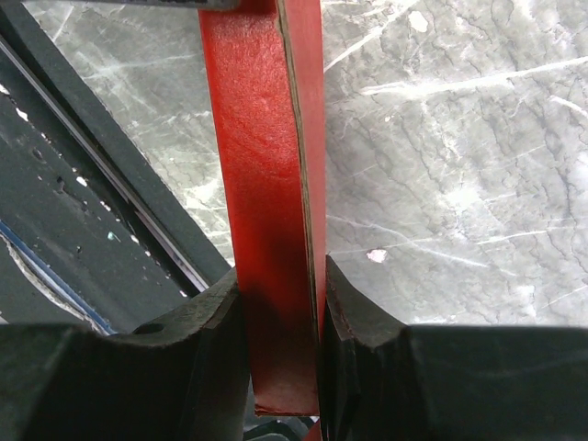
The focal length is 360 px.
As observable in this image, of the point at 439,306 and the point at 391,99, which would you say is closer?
the point at 391,99

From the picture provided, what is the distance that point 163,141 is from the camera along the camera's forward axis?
0.556ft

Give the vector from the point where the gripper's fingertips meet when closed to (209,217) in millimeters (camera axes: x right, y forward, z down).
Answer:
(-42, 36, -19)

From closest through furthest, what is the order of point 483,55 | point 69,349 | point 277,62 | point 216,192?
point 69,349 → point 277,62 → point 483,55 → point 216,192

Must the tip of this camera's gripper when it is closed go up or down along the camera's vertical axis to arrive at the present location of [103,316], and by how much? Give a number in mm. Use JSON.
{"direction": "down", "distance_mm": 41}

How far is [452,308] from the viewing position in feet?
0.648

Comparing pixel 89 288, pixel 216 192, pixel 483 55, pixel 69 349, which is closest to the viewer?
pixel 69 349

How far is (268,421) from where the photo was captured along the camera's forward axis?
257 millimetres

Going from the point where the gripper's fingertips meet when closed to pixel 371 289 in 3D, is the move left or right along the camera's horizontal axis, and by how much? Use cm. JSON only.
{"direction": "right", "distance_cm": 4.4}

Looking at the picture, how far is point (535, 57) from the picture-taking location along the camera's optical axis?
14.1 centimetres

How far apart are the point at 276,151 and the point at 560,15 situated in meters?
0.129

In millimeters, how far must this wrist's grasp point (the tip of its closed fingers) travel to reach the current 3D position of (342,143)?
59

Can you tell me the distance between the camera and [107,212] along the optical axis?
0.189 metres

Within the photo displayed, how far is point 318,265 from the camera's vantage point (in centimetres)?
10.3

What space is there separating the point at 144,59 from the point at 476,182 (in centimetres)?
15.7

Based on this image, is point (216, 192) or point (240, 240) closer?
point (240, 240)

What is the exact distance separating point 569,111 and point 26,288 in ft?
0.964

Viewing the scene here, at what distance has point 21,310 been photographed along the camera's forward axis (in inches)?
8.68

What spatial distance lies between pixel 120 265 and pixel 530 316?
229 mm

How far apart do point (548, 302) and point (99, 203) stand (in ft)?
0.795

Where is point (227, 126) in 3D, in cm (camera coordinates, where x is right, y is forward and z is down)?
(-1.7, 8.4, -2.1)

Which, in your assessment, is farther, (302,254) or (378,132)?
(378,132)

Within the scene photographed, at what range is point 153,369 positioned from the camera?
0.047 meters

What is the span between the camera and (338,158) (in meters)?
0.166

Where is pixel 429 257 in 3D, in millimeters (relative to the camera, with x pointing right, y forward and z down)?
(66, 185, 20)

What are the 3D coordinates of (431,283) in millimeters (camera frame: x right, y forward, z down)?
(69, 191, 35)

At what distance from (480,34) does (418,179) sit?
62mm
